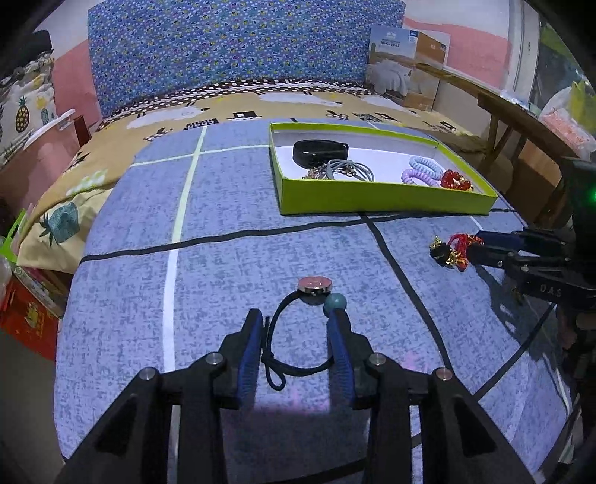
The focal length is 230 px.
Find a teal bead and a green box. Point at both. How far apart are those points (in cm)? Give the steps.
Teal bead: pixel (336, 299), depth ≈ 12.8 cm
Green box: pixel (298, 195), depth ≈ 17.1 cm
Difference across the image ≈ 7.4 cm
Depth difference = 17.1 - 12.8 = 4.3 cm
Straight-line distance = √(difference across the image² + depth difference²) = √(7.4² + 4.3²) = 8.6 cm
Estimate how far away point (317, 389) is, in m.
0.102
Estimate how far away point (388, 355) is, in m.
0.113
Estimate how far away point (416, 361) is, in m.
0.110
